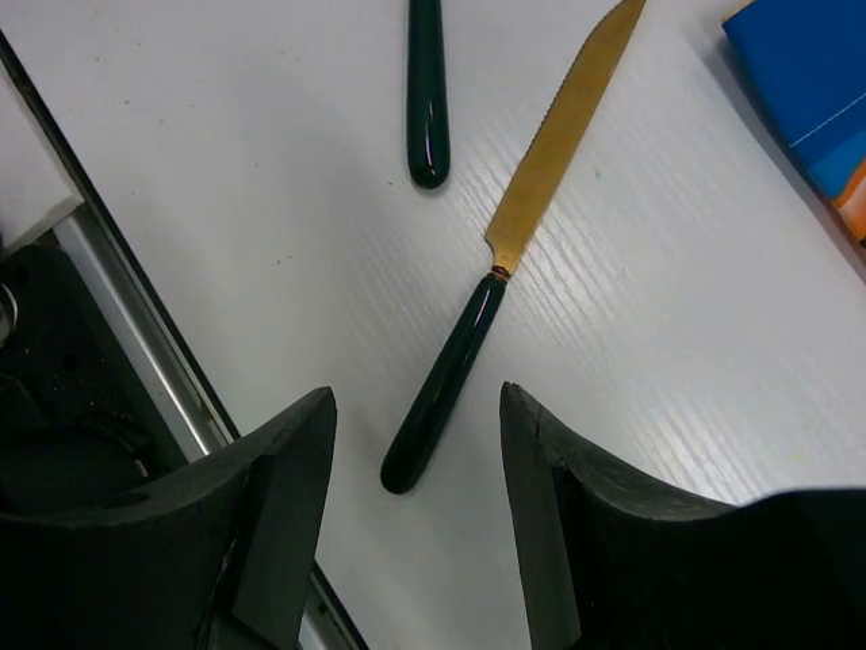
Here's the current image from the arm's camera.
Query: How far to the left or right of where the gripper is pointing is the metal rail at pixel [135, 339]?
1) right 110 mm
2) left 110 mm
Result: 2) left 110 mm
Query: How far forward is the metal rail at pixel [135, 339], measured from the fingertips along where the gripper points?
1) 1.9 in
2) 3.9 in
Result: 1) 1.9 in
